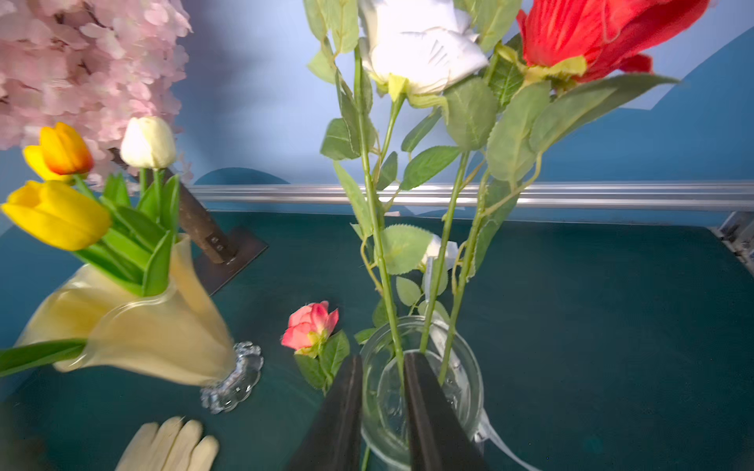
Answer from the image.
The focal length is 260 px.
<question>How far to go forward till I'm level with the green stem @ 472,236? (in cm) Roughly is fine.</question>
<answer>9 centimetres</answer>
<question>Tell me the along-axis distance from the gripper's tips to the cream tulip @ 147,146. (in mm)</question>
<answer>182 millimetres</answer>
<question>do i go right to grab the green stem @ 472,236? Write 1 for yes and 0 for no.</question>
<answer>1</answer>
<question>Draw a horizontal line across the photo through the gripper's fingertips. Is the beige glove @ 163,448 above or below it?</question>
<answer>below</answer>
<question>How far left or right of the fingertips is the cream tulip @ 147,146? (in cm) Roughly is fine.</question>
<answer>21 centimetres left</answer>
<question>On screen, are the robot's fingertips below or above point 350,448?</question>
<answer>above</answer>
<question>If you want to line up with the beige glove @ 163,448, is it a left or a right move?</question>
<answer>left</answer>
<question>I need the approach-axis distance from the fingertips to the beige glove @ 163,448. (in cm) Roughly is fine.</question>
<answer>13 centimetres</answer>
